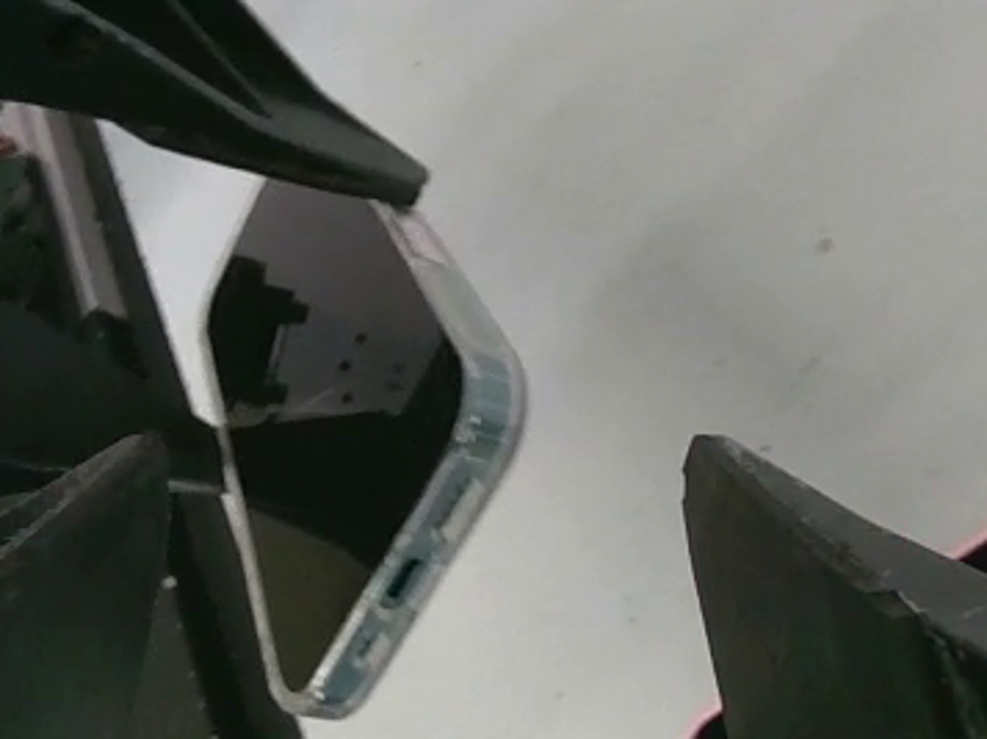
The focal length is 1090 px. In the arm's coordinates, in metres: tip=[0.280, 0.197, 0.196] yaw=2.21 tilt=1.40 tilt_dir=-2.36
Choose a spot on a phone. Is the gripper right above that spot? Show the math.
Phone: at (363, 366)
Spot straight below the gripper: (868, 641)
Error right in the image ≈ -0.037 m
Error up in the image ≈ 0.032 m
Image right, in the arm's axes = (cos(yaw), sin(yaw)) = (cos(2.21), sin(2.21)) = (-0.597, 0.803)
Image up, in the arm's axes = (-sin(yaw), cos(yaw)) = (-0.803, -0.597)
Move = error right × image right + error up × image up = -0.037 × (-0.597, 0.803) + 0.032 × (-0.803, -0.597) = (-0.004, -0.049) m
Goal = tip + move = (0.280, 0.197) + (-0.004, -0.049) = (0.276, 0.148) m
Distance to move = √((-0.004)² + (-0.049)²) = 0.049 m
Lined up (within 0.02 m)? 0.049 ≥ 0.02, so no
